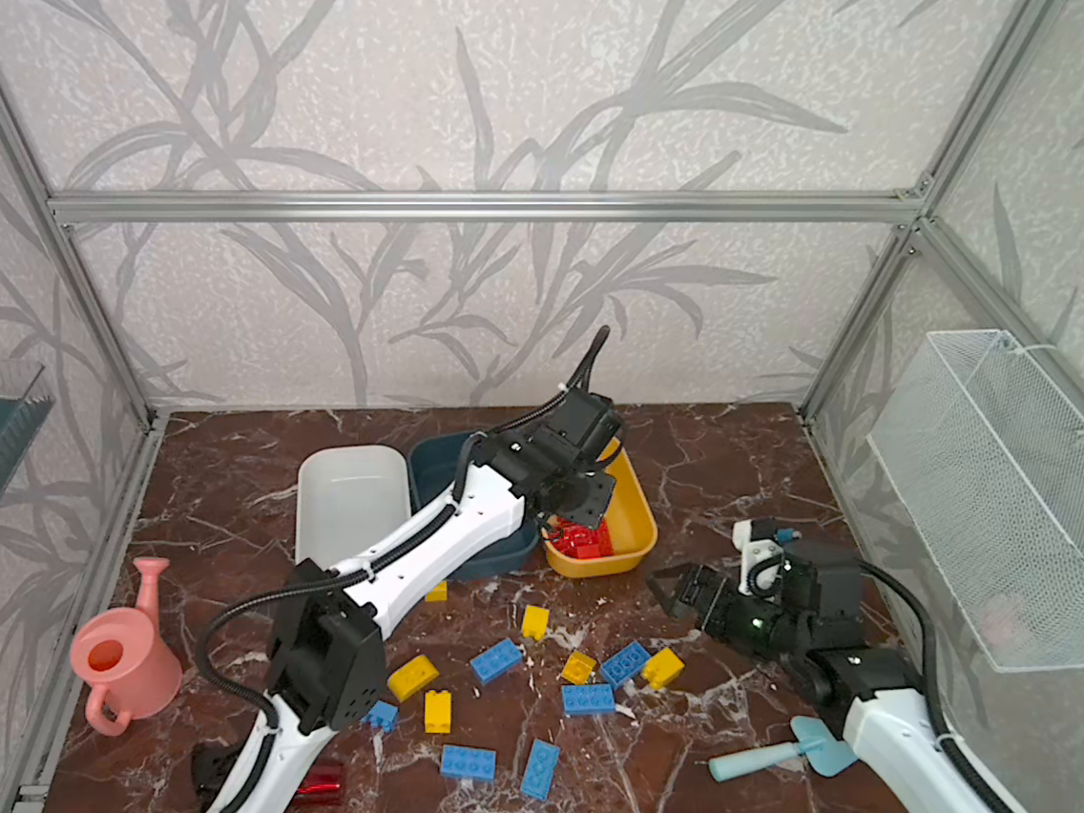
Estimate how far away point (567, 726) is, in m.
0.883
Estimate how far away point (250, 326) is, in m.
1.140
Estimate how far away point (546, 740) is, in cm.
86.9
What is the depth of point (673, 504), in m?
1.104
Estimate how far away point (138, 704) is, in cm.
89.0
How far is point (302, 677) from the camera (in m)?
0.577
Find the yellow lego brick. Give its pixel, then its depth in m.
(437, 707), 0.869 m
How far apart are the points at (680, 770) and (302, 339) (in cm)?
84.2
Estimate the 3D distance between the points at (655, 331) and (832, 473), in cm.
39.5
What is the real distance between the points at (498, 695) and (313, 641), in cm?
39.7
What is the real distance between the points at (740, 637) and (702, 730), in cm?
21.9
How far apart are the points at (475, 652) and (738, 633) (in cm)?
35.0
